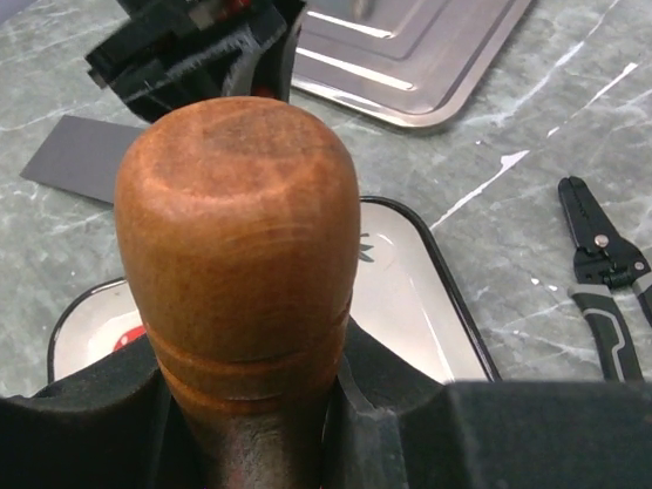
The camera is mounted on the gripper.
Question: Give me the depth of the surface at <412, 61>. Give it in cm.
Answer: About 41.8 cm.

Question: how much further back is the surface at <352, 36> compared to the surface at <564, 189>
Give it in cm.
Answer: About 9.9 cm.

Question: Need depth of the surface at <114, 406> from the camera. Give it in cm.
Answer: About 6.0 cm.

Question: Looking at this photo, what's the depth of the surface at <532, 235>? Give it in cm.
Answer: About 33.9 cm.

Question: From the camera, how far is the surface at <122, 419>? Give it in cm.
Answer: About 5.9 cm.

